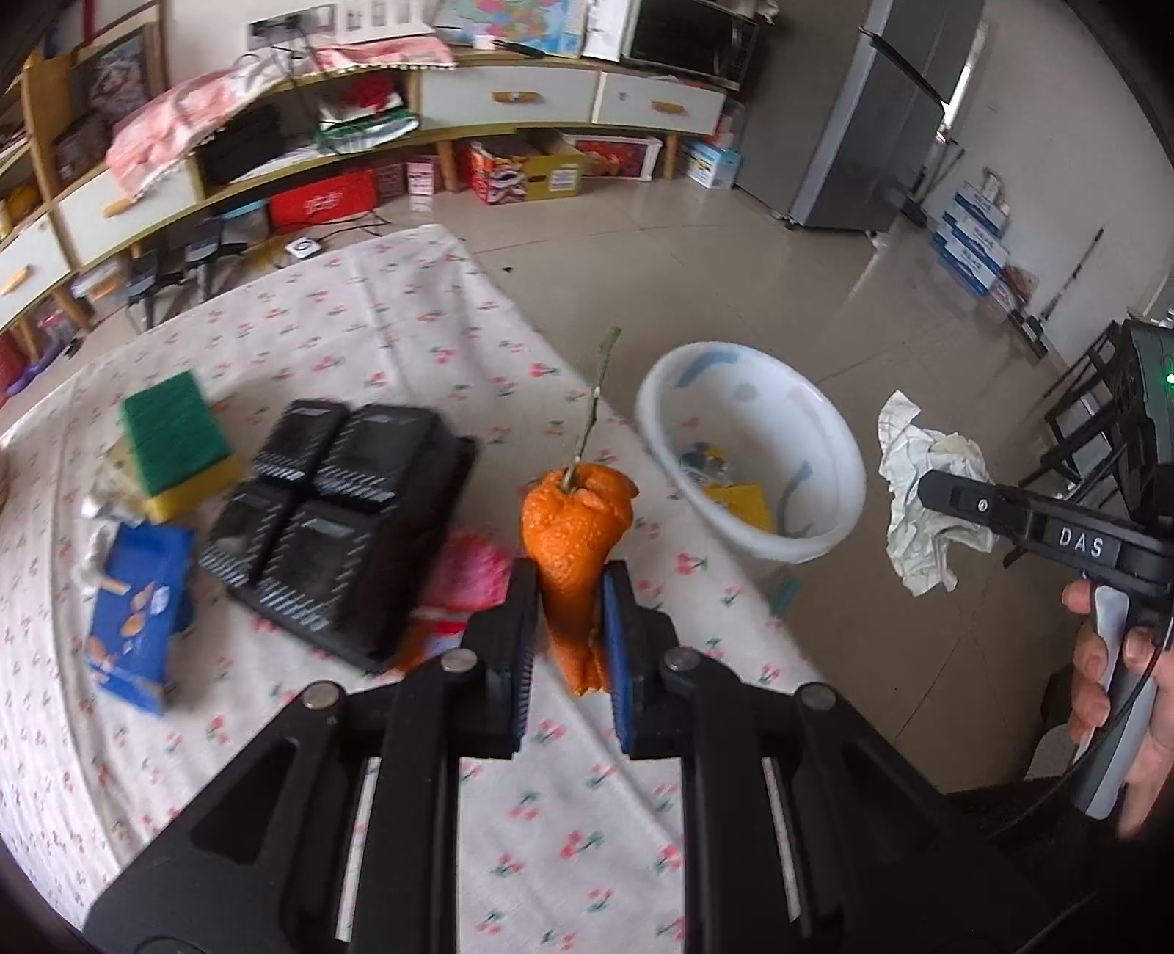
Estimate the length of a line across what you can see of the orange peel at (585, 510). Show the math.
Physical size ≈ 3.1 cm
Opposite edges: (522, 500), (633, 518)
Apparent size = √((633 − 522)² + (518 − 500)²) = 112 px
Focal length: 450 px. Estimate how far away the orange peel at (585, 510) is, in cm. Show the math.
Depth = focal length × physical size / apparent size = 450 × 3.1 / 112 = 12.5 cm
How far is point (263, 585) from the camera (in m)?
0.14
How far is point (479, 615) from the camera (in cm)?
9.5
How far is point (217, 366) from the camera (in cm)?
24.5
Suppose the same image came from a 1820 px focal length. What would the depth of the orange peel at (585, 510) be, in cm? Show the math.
Depth = focal length × physical size / apparent size = 1820 × 3.1 / 112 = 50.4 cm
